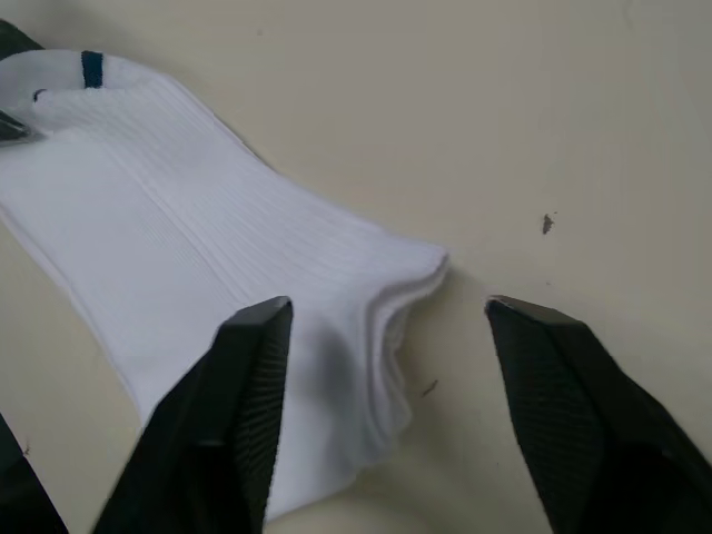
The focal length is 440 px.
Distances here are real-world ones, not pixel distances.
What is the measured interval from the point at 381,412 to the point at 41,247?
14.8cm

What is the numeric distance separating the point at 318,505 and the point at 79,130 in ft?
0.52

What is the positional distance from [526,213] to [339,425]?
0.279ft

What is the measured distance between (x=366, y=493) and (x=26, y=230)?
0.16m

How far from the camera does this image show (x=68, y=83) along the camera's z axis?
7.15 inches

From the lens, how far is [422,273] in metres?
0.11

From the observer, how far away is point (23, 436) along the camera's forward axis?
13.8cm

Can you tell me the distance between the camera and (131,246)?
14.6cm

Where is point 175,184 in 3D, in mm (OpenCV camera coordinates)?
(-63, -28, 151)

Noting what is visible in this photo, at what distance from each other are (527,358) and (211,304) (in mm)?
92

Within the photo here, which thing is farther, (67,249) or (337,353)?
(67,249)

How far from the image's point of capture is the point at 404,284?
0.11 m

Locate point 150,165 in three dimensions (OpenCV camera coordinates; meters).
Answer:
(-0.073, -0.035, 0.154)

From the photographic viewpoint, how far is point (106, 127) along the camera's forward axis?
0.534 feet

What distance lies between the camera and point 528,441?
0.08 meters

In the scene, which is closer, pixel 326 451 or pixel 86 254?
pixel 326 451

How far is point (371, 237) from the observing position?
125 millimetres

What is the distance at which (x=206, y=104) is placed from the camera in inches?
7.12

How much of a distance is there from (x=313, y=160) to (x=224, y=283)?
57mm

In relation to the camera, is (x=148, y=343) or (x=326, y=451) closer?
(x=326, y=451)

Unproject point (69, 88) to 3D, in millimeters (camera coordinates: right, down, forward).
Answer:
(-118, -73, 178)
